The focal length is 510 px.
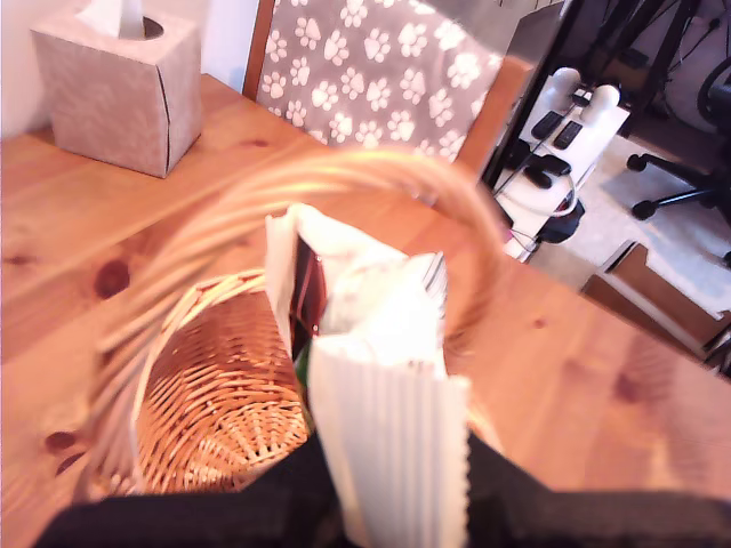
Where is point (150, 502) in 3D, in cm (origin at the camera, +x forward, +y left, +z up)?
(5.8, 2.5, -2.5)

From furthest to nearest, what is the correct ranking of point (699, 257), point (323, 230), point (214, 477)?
point (699, 257) → point (214, 477) → point (323, 230)

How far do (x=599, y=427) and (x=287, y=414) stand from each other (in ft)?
0.843

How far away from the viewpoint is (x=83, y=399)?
1.150 feet

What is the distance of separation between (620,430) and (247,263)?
13.83 inches

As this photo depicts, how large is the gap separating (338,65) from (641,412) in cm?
46.1

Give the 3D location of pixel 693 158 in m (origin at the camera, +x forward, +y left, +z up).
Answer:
(2.360, -1.457, 0.556)

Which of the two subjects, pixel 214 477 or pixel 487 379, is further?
pixel 487 379

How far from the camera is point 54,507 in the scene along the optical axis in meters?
0.302

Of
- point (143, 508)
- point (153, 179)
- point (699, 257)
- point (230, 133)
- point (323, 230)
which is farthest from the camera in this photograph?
point (699, 257)

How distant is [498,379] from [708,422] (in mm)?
194

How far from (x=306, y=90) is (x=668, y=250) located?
1.884 metres

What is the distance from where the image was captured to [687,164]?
7.792 ft

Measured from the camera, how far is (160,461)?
306 mm

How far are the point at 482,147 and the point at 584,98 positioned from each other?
1.243m

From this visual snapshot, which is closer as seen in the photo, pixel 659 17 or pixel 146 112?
pixel 146 112

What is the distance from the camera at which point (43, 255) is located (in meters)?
0.424

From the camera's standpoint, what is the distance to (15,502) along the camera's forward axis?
299mm

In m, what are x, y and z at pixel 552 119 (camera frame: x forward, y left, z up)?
(1.537, -0.530, 0.477)

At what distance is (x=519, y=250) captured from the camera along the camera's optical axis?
1.144m

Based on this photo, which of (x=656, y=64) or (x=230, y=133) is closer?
(x=230, y=133)

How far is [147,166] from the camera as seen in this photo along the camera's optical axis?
51.2cm

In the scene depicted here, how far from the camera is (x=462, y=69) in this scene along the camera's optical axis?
50.3 cm
